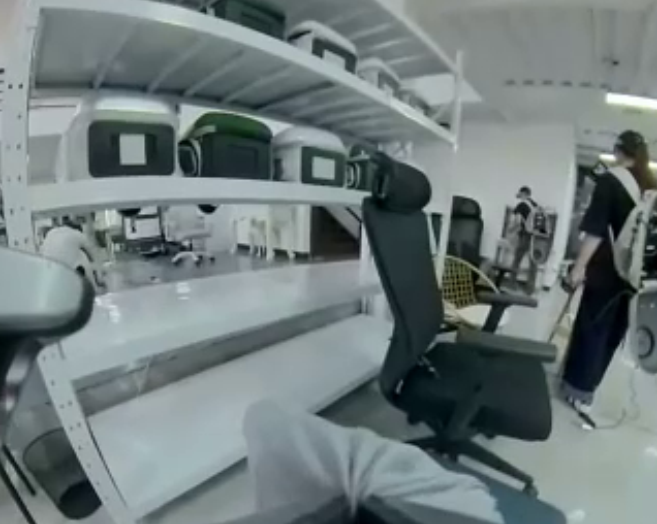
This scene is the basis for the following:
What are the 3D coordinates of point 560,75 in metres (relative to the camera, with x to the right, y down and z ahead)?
(2.592, -2.355, 2.997)

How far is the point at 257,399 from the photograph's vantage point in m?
1.250

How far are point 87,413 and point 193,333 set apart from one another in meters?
0.791

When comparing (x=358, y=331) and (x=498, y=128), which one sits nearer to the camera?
(x=358, y=331)

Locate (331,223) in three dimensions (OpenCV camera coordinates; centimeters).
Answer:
(4.4, -58.7, 486.3)

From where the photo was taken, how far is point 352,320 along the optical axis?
2264mm

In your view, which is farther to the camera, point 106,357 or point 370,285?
point 370,285

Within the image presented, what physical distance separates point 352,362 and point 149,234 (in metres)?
4.426

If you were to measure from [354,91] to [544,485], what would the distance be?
68.03 inches

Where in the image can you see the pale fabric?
(317, 450)

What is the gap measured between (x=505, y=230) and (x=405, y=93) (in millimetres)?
4092

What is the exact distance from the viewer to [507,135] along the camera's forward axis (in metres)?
4.646

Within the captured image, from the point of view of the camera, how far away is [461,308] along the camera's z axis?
161.7 cm

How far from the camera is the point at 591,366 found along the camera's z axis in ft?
4.403

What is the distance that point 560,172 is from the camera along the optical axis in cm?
424.1

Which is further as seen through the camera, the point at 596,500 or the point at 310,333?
the point at 310,333

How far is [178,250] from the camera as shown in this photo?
14.178ft

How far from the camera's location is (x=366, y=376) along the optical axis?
4.903 feet
